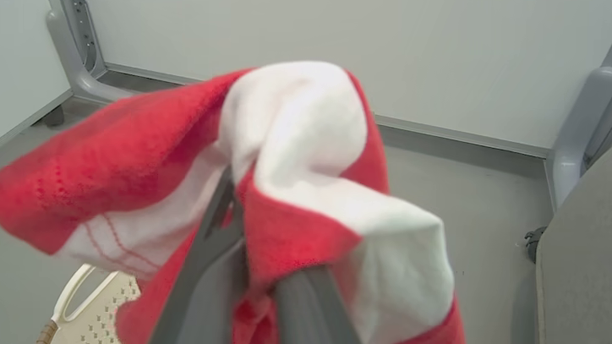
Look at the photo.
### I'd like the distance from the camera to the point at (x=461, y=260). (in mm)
About 660 mm

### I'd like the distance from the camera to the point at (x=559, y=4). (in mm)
About 603 mm

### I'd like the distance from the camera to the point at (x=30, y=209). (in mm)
About 96 mm

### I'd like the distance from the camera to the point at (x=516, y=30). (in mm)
About 640 mm

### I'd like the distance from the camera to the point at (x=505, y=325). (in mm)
About 590 mm

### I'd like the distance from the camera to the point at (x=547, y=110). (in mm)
About 704 mm

